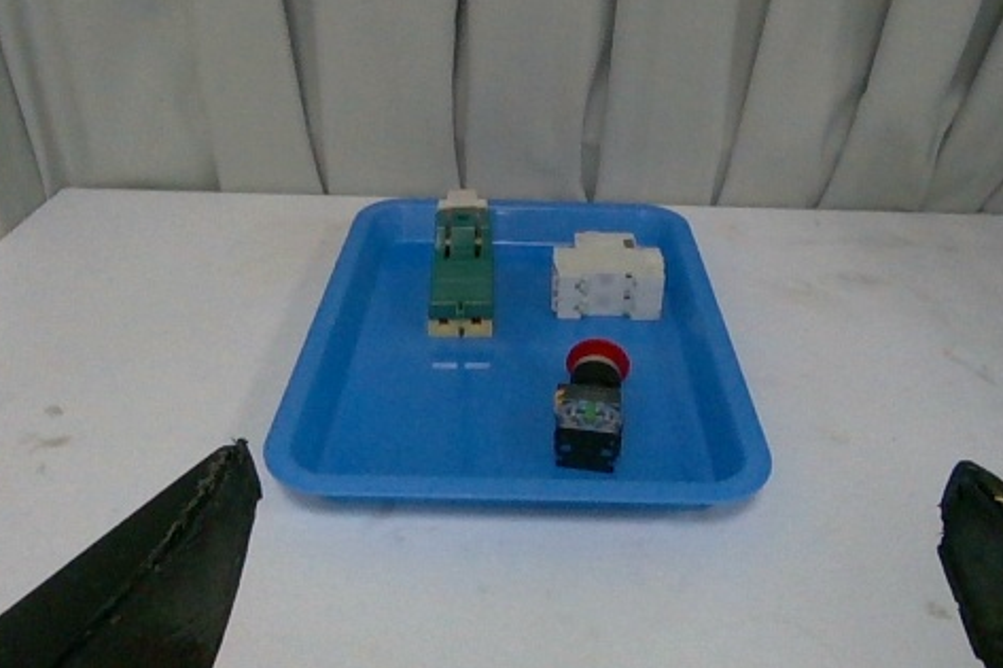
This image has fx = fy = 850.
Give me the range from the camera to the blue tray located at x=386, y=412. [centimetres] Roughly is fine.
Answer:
51 centimetres
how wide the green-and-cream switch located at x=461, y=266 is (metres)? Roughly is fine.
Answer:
0.04 metres
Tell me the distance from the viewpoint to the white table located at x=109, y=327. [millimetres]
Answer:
588 millimetres
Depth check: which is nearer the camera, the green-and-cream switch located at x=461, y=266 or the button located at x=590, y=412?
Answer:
the button
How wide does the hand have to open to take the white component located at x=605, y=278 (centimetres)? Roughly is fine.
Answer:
8 centimetres
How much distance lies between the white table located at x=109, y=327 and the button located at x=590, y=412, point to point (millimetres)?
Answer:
349 millimetres
